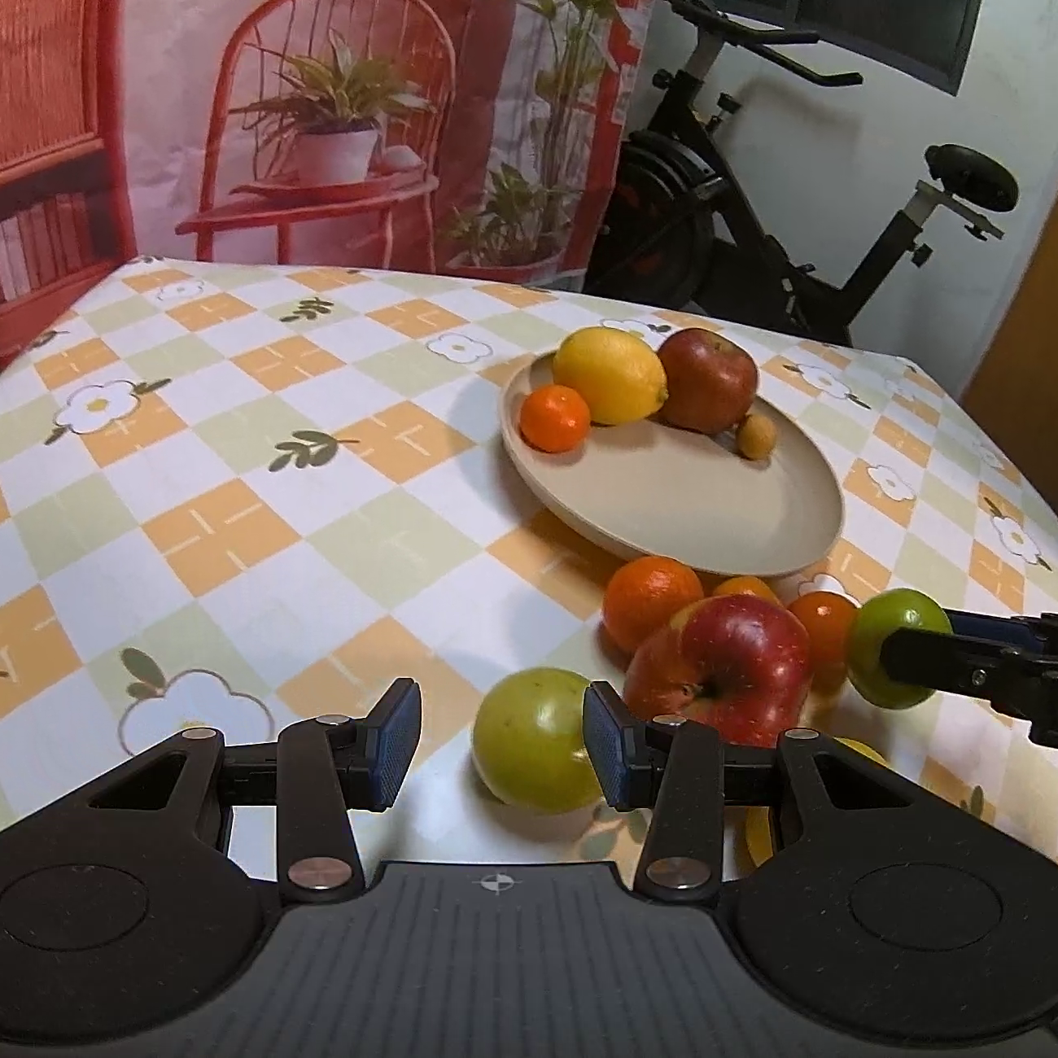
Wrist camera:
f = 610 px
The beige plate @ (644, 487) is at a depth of 31.1 centimeters.
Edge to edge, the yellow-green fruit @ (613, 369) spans 6.1 centimeters.
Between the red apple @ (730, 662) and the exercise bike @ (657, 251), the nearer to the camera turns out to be the red apple.
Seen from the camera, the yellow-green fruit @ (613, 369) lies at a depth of 30.9 centimeters.
